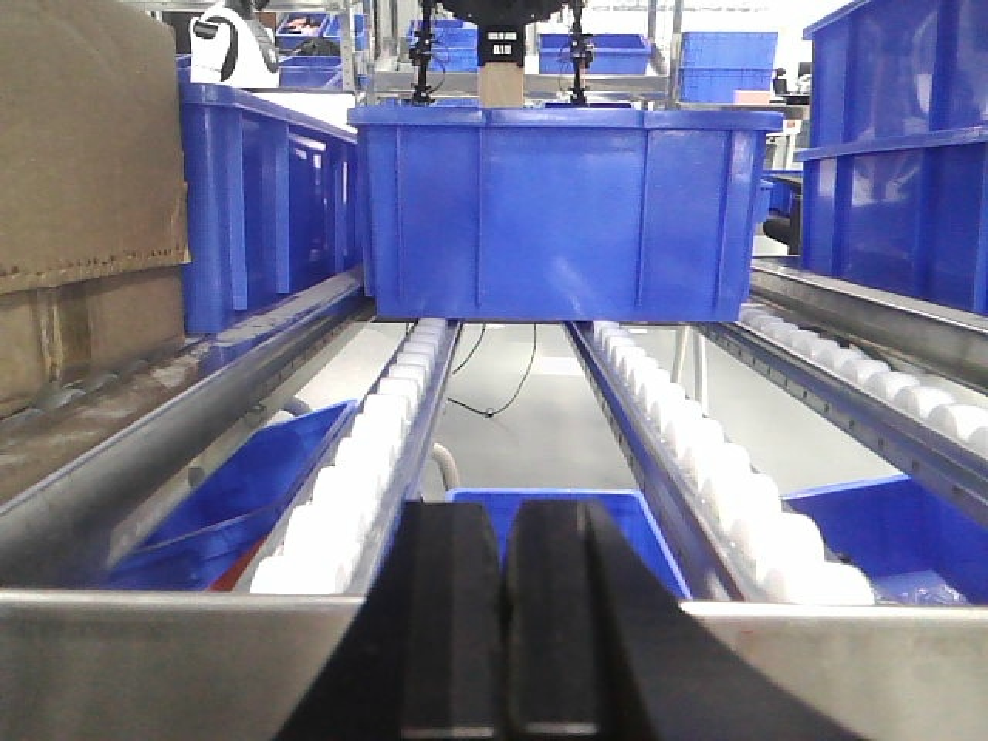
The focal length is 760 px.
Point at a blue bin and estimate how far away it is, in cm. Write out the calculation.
Position in the image: (558, 215)
Edges: (368, 212), (753, 216)
Size in pixels = sqrt((753 - 368)^2 + (216 - 212)^2) = 385 px
Actual size ≈ 32.0 cm
Distance from the camera = focal length * actual size / size in pixels = 760 * 32.0 / 385 = 63.2 cm
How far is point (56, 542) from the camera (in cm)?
27.5
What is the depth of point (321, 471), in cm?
30.8
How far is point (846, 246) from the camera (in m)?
0.87
